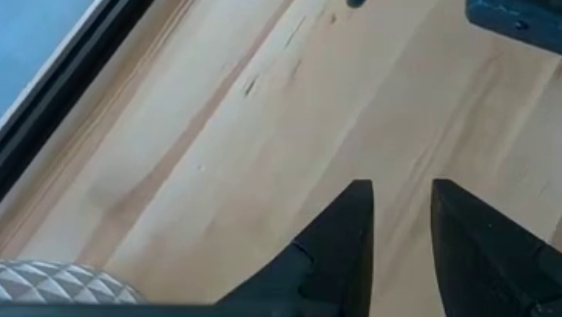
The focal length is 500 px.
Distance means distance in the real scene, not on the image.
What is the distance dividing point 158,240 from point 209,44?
0.454 feet

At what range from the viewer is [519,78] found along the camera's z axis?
0.967 ft

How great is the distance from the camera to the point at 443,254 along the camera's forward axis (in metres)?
0.09

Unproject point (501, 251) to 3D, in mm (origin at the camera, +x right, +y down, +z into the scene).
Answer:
(32, 14, 70)

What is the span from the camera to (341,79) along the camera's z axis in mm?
330

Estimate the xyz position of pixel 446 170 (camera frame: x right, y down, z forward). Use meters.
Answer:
(0.102, 0.008, 0.297)

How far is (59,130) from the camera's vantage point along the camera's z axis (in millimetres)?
384

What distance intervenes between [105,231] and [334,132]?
16.4 centimetres

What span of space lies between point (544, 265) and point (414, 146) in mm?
247

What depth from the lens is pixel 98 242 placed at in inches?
13.99

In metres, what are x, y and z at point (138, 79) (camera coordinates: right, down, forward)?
(-0.100, -0.057, 0.375)

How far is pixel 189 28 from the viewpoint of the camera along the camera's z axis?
0.37 m

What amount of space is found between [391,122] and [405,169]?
0.03m

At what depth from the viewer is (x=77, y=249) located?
0.36m

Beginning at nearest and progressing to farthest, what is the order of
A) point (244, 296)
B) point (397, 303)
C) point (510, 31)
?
point (244, 296), point (510, 31), point (397, 303)

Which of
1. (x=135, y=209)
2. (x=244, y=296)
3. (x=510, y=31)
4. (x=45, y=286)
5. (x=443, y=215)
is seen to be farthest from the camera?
(x=135, y=209)

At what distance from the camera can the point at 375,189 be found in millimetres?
308

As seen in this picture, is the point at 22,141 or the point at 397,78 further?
the point at 22,141

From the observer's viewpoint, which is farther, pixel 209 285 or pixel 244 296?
pixel 209 285

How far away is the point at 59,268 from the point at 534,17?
0.27 m

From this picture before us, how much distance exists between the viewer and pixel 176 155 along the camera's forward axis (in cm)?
35.3

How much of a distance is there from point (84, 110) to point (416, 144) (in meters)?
0.24
